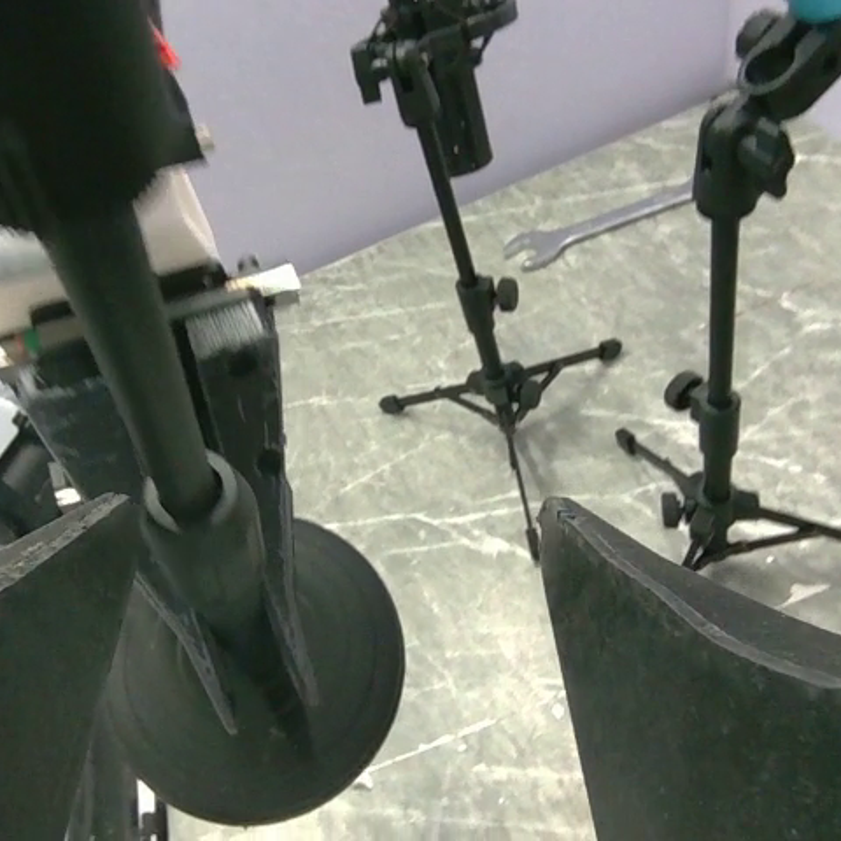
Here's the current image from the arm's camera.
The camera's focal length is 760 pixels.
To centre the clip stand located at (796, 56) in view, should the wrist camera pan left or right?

Right

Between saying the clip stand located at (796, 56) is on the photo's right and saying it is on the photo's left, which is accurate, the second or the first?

The first

